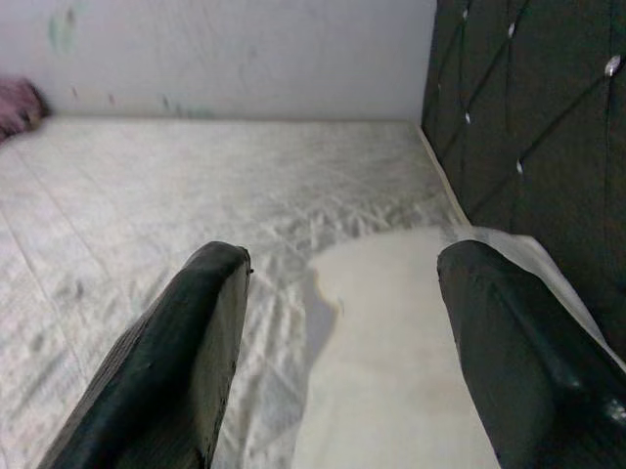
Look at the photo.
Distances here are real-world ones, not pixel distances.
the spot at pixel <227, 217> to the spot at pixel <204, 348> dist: 76.2 cm
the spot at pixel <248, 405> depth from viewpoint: 48.2 cm
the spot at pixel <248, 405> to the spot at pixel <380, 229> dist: 41.3 cm
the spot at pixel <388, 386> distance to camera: 31.4 cm
